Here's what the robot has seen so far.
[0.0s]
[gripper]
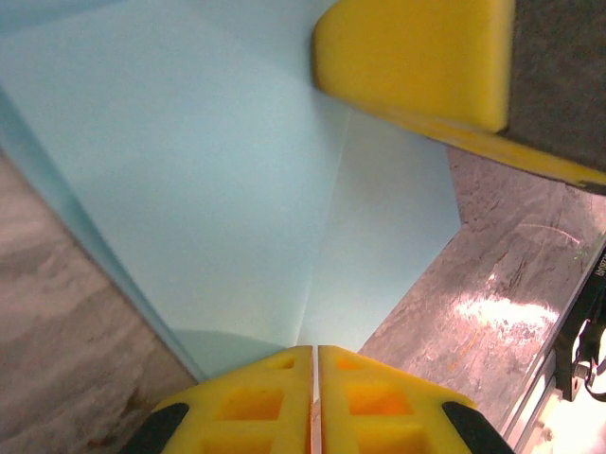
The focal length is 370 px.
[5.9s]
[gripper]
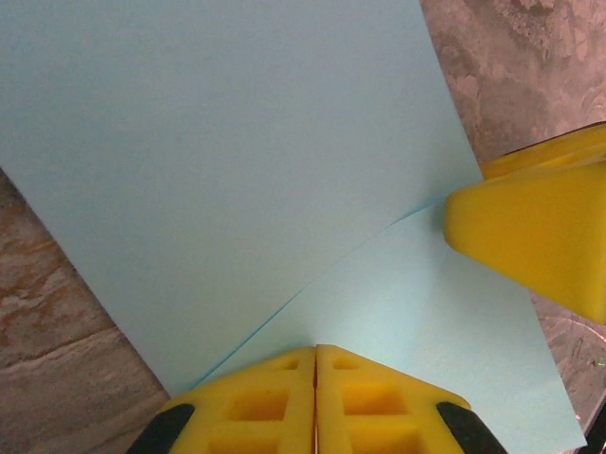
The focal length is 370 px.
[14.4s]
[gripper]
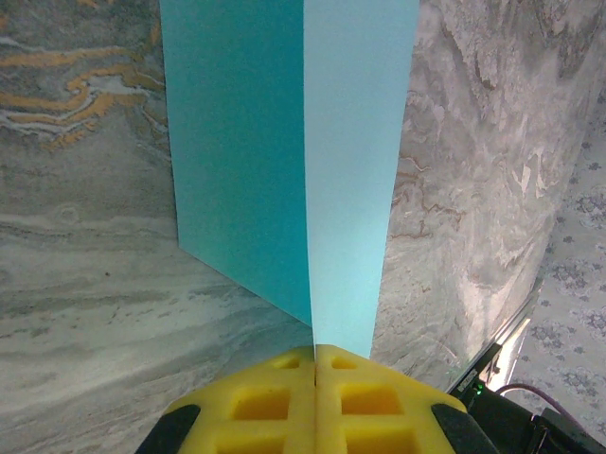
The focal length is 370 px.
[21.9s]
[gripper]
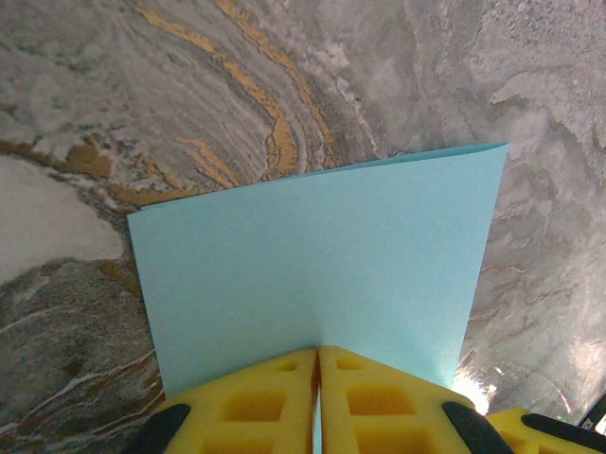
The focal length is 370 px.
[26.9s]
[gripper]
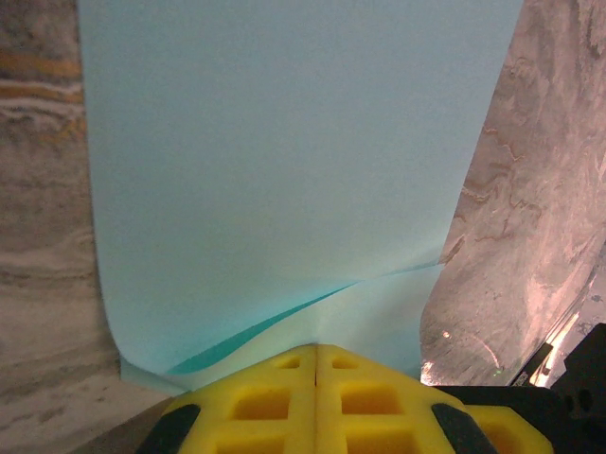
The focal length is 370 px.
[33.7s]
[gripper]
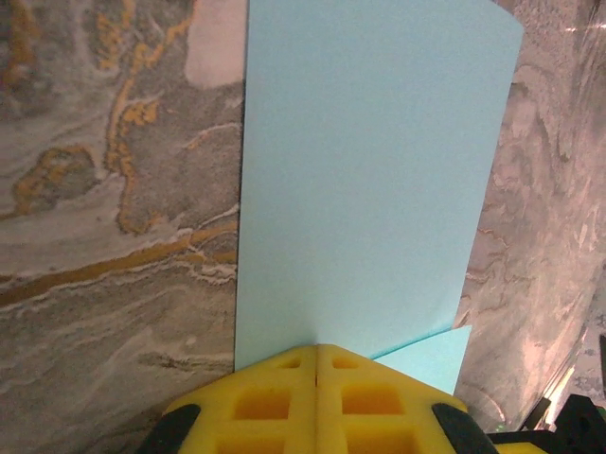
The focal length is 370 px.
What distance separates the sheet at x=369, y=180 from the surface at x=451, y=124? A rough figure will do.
About 4 centimetres
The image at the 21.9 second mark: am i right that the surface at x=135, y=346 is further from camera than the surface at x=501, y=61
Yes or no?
No
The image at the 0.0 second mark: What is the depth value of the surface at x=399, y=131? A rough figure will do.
About 10 centimetres
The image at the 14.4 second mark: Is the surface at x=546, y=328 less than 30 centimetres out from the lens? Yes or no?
No
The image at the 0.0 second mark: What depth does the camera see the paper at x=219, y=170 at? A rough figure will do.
About 7 centimetres
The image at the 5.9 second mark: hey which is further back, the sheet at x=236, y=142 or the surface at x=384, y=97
The surface at x=384, y=97
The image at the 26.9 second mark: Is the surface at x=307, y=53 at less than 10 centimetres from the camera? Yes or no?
Yes
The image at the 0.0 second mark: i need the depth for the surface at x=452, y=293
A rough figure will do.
About 14 centimetres
